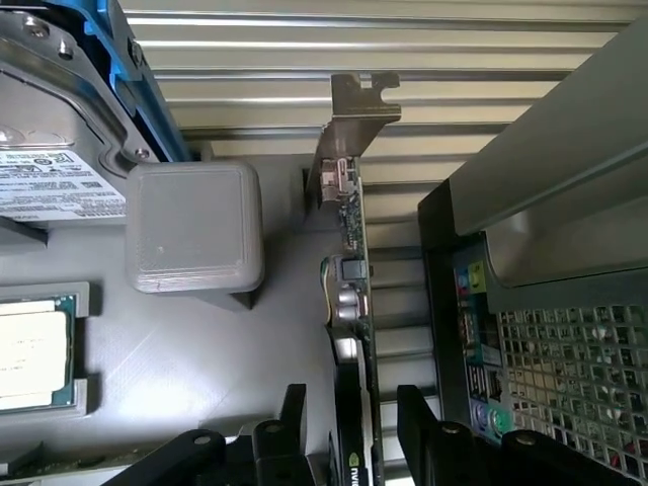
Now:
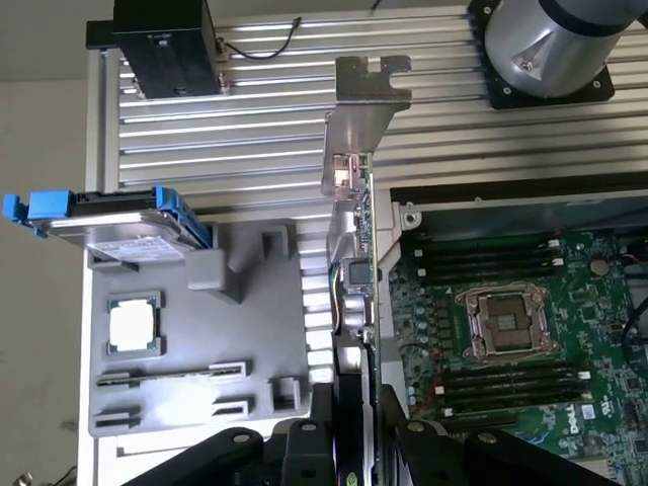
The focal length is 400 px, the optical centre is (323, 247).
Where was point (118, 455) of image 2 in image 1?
out of view
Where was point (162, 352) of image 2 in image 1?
[90, 407]
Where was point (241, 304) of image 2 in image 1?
[254, 309]
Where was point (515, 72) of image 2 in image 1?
out of view
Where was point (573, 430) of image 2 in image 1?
out of view
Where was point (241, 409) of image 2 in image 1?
out of view
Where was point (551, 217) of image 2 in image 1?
out of view
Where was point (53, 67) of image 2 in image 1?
out of view
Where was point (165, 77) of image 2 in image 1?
out of view
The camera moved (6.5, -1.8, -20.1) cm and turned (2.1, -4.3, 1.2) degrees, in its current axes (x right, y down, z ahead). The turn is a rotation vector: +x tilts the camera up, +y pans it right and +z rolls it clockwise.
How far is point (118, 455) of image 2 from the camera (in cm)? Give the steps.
Match in image 1: out of view, so can't triangulate
Depth ≈ 39.5 cm
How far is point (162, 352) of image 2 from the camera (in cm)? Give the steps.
Match in image 1: (90, 407)
Lens distortion: small
Corrected for the turn = (90, 407) rotated by (-2.1, 4.3, -1.2) degrees = (129, 422)
Parallax in y = 422 - 352 = 70 px
Pixels from centre = 422 - 247 = 175 px
Depth = (focal length × move down - pixels from centre × move ahead) / parallax = (400 × (-1.8) - 175 × (-20.1)) / 70 = (-720 - (-3517.5)) / 70 = 2797.5 / 70 = 40.0 cm
